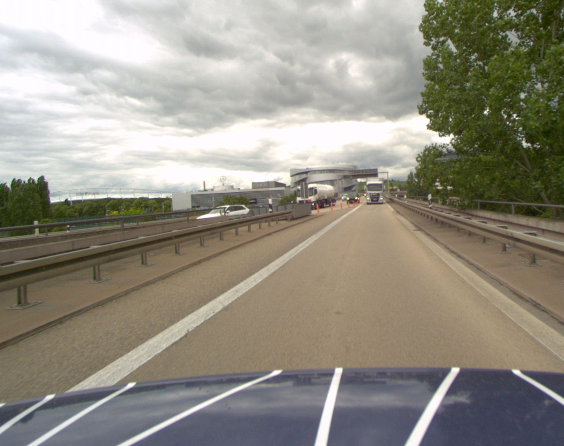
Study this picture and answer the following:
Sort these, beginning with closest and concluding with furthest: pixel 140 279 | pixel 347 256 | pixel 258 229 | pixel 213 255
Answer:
pixel 140 279 → pixel 347 256 → pixel 213 255 → pixel 258 229

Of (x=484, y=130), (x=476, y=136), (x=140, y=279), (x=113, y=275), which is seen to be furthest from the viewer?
(x=484, y=130)

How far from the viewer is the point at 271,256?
9.66 m

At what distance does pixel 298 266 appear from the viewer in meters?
8.13

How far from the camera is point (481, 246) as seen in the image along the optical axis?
331 inches

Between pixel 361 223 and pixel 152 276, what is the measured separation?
1245 cm

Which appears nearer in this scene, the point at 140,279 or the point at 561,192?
the point at 140,279

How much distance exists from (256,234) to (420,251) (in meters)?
7.37

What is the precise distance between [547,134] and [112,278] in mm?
12459

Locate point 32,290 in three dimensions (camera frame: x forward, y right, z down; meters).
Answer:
(5.17, -3.14, 0.85)

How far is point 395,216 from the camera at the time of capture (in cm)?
2132

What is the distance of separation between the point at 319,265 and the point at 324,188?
132 feet

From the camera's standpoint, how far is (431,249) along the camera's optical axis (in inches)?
362

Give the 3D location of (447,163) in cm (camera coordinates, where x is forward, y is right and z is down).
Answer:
(1377, 718, -254)

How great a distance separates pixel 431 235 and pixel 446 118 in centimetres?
451

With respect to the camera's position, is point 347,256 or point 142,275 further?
point 347,256

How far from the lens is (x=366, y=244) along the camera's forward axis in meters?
10.8

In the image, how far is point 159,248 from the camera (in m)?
8.04

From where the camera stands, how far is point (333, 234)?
1385 centimetres

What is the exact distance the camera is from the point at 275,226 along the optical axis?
18112mm

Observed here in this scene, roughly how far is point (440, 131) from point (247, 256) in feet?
30.3

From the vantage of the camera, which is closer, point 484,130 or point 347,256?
point 347,256

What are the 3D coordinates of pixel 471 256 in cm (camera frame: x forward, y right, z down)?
(761, 451, 82)
